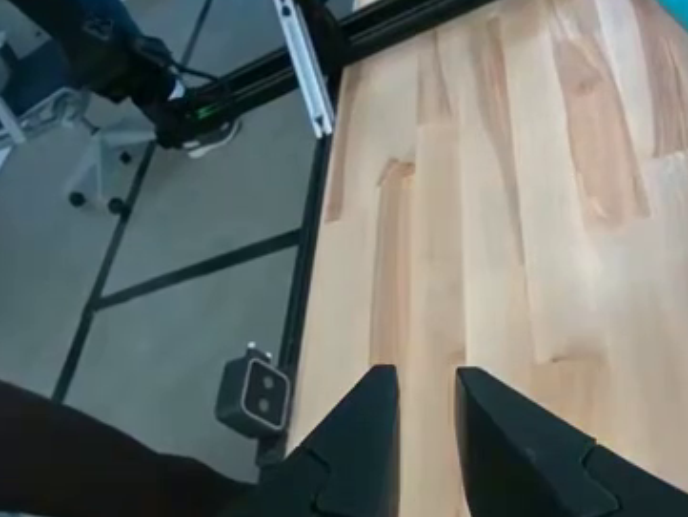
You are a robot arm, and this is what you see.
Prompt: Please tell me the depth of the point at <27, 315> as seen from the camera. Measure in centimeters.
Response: 272.0

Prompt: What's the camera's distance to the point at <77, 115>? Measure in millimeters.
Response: 2701

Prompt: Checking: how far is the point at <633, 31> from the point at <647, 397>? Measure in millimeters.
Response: 324

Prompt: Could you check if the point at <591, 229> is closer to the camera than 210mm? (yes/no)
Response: No.

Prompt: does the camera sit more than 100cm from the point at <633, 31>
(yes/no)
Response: No.

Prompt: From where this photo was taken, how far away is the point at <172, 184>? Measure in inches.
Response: 105.6

